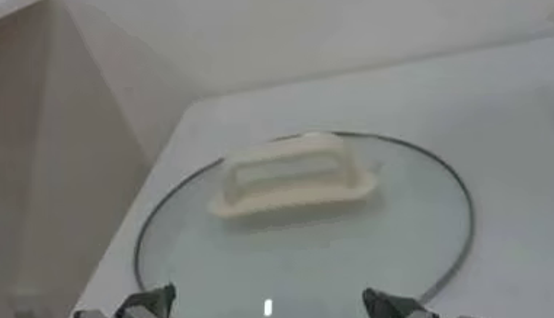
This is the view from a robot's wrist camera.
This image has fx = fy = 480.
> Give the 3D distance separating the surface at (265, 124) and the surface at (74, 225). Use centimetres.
Best guess: 50.0 cm.
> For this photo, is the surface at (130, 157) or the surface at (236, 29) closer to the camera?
The surface at (236, 29), by the look of it.
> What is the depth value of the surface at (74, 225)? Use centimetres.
It's 88.2 cm away.
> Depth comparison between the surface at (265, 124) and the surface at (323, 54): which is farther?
The surface at (323, 54) is further away.
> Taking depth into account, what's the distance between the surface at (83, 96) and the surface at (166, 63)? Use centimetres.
Approximately 15.5 cm.
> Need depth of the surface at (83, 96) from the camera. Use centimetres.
Its depth is about 75.4 cm.
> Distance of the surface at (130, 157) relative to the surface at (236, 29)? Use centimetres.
28.5 cm
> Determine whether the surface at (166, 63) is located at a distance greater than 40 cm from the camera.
yes
